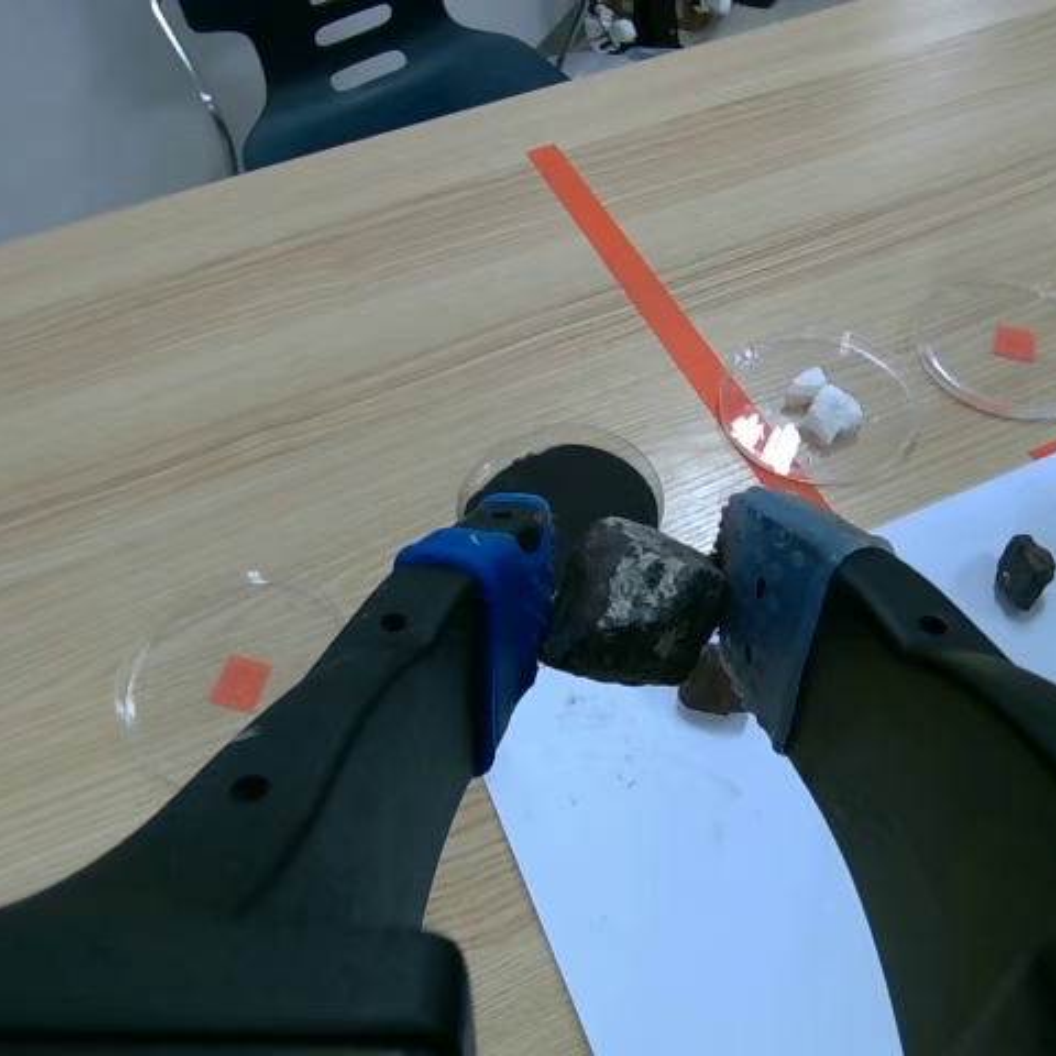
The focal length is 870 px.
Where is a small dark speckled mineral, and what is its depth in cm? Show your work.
Position in the image: (1026, 570)
Edges: (1003, 600), (1041, 546)
Size in the image = sqrt((1041 - 1003)**2 + (600 - 546)**2) = 66 px
True size ~ 2.5 cm
Depth = focal length * true size / size in the image = 870 * 2.5 / 66 = 33.0 cm
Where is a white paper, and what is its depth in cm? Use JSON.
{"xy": [683, 870], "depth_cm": 28.8}
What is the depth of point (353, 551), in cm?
36.7
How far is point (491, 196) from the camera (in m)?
0.50
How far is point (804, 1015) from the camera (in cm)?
26.3
